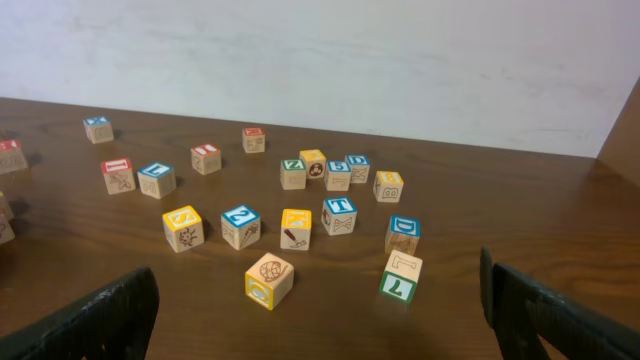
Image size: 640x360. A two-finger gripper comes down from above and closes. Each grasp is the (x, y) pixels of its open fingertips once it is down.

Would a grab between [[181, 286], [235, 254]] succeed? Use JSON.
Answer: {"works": false, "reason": "misses"}

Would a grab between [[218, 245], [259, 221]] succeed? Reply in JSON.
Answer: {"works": true}

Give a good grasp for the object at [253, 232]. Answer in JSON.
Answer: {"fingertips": [[219, 247], [262, 222]]}

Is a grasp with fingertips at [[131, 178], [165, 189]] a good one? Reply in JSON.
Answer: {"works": false, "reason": "finger_hits_object"}

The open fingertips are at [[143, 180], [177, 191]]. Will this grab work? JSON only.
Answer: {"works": true}

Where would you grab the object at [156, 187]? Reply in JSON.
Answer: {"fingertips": [[148, 198], [177, 179]]}

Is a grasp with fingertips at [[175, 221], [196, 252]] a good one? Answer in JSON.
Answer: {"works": true}

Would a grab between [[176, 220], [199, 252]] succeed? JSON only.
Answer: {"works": true}

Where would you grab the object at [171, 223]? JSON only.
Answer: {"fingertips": [[156, 246], [209, 227]]}

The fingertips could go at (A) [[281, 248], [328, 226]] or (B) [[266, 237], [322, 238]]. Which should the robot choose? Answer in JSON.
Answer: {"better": "B", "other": "blocked"}

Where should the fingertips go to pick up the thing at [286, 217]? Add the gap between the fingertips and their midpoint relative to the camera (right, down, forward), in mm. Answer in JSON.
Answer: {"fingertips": [[271, 234], [318, 237]], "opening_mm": 50, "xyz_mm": [-24, 61, 347]}

